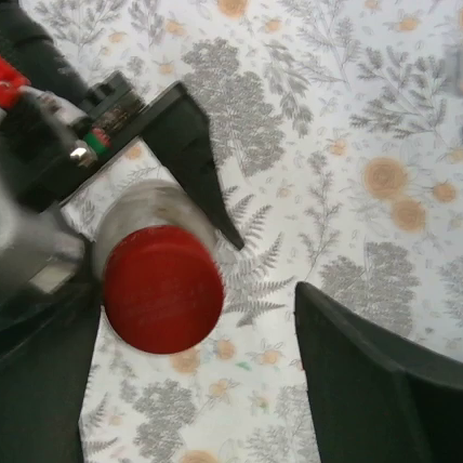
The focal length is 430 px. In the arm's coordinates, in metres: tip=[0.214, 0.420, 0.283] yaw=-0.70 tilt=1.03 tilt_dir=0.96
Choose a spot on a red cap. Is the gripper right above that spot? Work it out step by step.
Red cap: at (162, 281)
Going straight down, the gripper lands at: (196, 293)
Error right in the image ≈ -0.008 m
Error up in the image ≈ 0.003 m
Image right, in the arm's axes = (cos(yaw), sin(yaw)) = (cos(-0.70), sin(-0.70)) = (0.765, -0.644)
Image up, in the arm's axes = (-sin(yaw), cos(yaw)) = (0.644, 0.765)
Move = error right * image right + error up * image up = -0.008 * (0.765, -0.644) + 0.003 * (0.644, 0.765) = (-0.004, 0.007) m
Target = tip + move = (0.214, 0.420) + (-0.004, 0.007) = (0.210, 0.427) m
Distance to move = sqrt((-0.004)^2 + 0.007^2) = 0.008 m
Lined up (within 0.02 m)? 0.008 < 0.02, so yes
